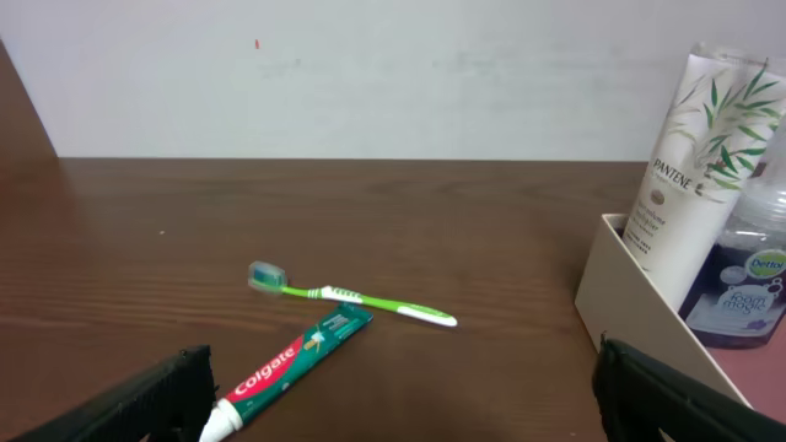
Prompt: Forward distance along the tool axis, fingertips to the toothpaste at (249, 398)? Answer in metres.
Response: Around 0.106 m to go.

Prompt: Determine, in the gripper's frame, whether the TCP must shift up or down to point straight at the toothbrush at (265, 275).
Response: It's down in the gripper's frame.

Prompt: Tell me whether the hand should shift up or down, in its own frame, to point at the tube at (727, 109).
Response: In the gripper's own frame, the vertical direction toward the tube at (727, 109) is up.

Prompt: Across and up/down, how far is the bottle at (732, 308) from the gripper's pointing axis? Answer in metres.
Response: To line the gripper up with the bottle at (732, 308) in its own frame, it should move 0.242 m to the right and 0.109 m down.

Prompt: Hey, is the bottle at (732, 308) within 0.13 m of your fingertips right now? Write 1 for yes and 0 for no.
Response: 0

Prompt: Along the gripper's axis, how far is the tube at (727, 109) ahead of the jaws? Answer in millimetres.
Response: 143 mm along the approach axis.

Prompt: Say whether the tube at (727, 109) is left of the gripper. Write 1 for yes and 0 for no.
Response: 0

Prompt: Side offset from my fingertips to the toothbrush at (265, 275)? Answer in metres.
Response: About 0.116 m to the left, I think.

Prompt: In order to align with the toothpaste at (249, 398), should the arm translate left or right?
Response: Easy: left.

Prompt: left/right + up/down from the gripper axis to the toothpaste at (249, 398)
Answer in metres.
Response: You'd move 0.093 m to the left and 0.140 m down.

